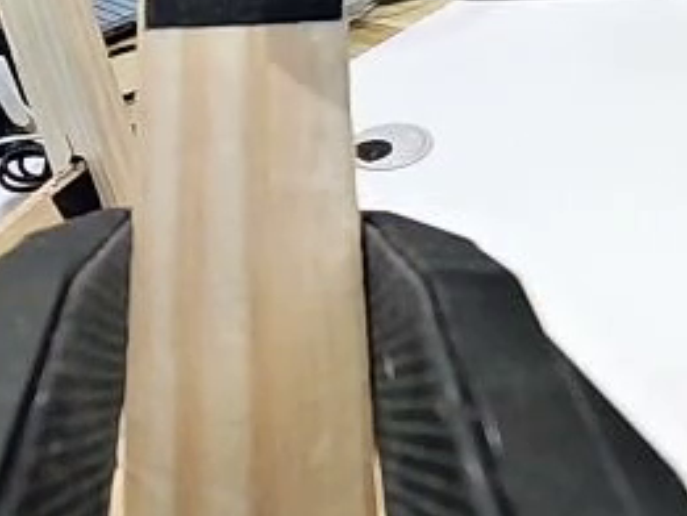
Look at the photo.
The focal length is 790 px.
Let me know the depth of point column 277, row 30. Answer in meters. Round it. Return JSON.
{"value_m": 0.10}
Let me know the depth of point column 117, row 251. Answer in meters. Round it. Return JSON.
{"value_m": 0.09}
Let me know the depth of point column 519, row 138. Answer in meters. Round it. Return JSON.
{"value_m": 0.52}
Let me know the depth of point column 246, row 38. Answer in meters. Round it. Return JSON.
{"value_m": 0.10}
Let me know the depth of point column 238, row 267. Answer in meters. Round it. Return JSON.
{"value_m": 0.09}
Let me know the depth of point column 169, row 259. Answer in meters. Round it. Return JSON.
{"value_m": 0.09}
